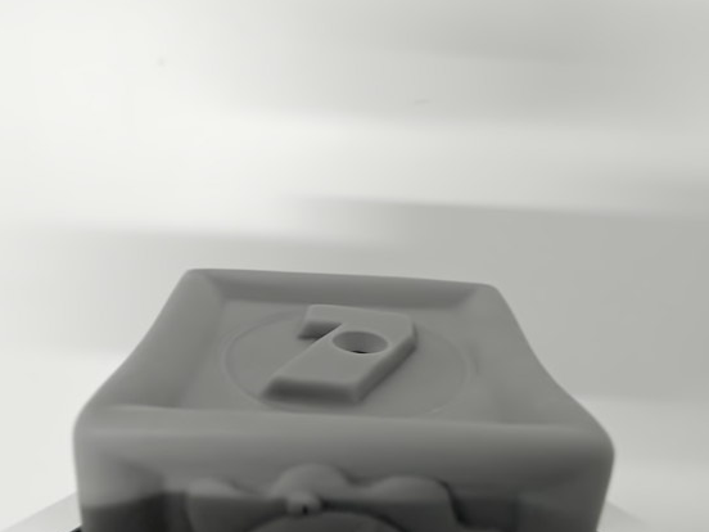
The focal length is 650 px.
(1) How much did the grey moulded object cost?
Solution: Can't tell from the photo.
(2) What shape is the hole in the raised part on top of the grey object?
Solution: Round.
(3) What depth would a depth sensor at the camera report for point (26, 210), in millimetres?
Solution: 187 mm
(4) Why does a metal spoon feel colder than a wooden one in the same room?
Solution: Metal conducts heat away from your hand faster than wood does.
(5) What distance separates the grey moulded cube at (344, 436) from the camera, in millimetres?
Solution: 69 mm
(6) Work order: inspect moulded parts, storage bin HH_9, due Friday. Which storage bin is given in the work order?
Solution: HH_9
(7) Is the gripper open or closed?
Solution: Can't tell; no gripper is clearly visible.
